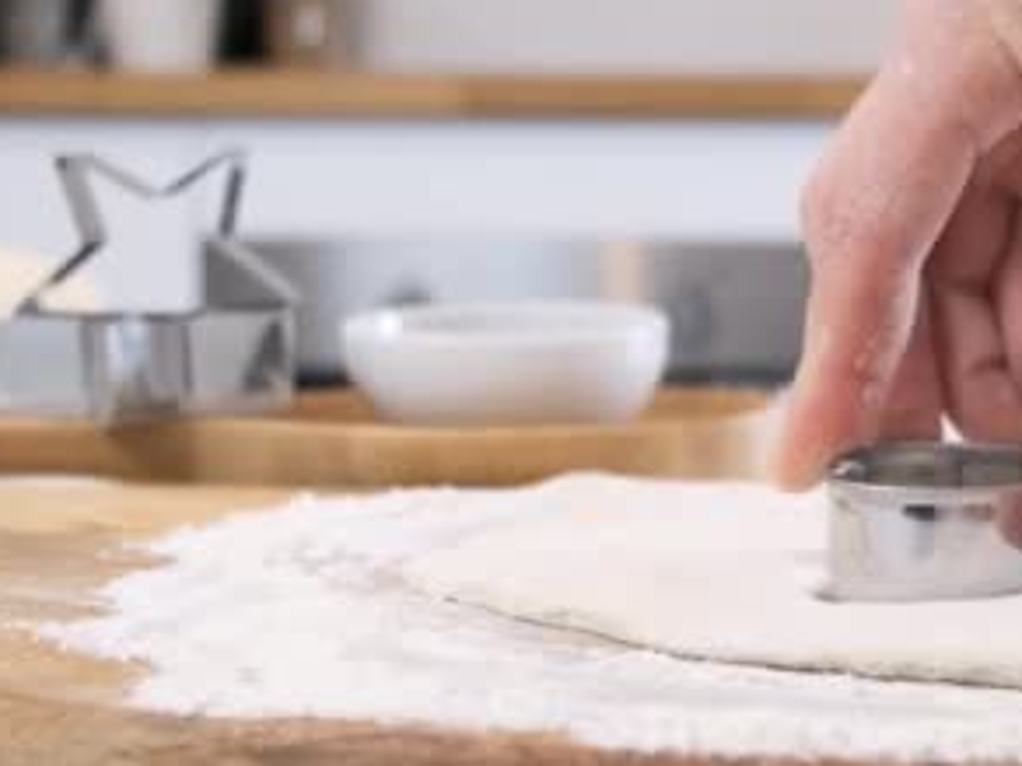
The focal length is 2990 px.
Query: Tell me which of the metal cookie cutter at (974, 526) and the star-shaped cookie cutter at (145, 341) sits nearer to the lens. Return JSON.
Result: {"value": "metal cookie cutter"}
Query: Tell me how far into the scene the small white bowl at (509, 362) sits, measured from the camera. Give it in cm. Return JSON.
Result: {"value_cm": 75}
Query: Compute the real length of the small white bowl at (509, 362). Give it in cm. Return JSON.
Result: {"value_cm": 8}
